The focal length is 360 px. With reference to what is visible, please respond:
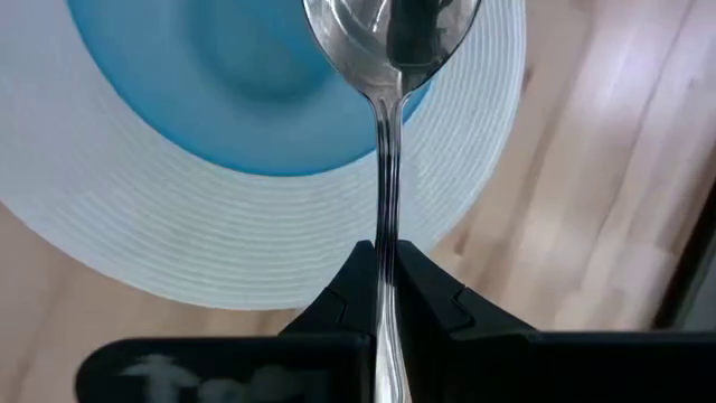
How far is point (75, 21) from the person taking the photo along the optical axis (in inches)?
5.65

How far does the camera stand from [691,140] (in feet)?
1.20

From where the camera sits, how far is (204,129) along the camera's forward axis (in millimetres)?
175

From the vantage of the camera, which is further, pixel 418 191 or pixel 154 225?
pixel 418 191

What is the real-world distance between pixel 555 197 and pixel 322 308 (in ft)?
1.04

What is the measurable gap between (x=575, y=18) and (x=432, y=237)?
0.22 m

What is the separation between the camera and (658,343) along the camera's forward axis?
35 mm

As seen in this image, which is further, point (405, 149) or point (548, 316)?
point (548, 316)

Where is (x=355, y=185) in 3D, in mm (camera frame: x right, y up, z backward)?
(-1, 10, -264)

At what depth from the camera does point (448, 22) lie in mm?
96

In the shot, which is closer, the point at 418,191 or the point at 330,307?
the point at 330,307

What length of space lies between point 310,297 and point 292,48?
0.566ft

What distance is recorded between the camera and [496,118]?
0.29 metres

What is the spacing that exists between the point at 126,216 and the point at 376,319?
0.21 metres

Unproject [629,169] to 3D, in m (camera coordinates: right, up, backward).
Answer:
(0.262, 0.028, -0.346)

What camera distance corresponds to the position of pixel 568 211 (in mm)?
333

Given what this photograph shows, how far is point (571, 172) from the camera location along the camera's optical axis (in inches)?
12.80

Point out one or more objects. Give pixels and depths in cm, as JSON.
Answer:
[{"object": "spoon", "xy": [391, 67], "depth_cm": 9.7}]
